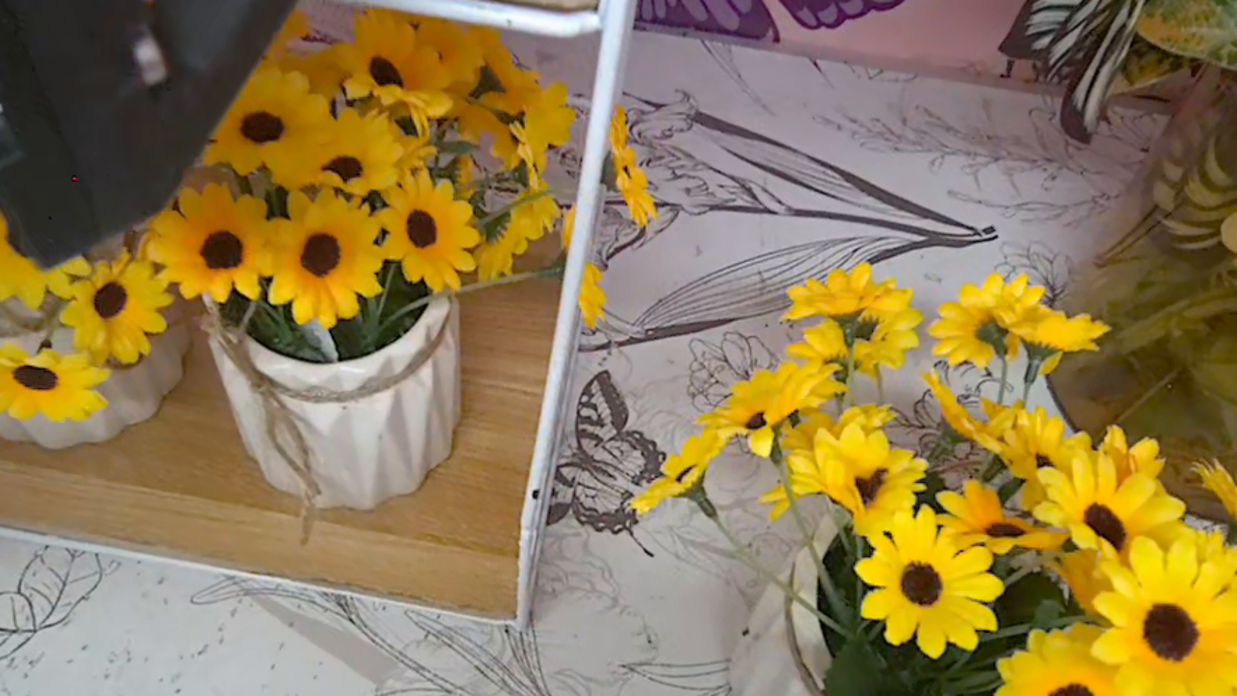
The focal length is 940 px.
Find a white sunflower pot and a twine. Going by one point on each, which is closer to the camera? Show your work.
White sunflower pot: at (377, 437), depth ≈ 33.8 cm
Twine: at (227, 338), depth ≈ 30.6 cm
Comparison: 30.6 < 33.8
Closer: twine
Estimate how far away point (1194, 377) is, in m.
0.396
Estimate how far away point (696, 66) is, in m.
0.560
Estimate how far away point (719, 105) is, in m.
0.543
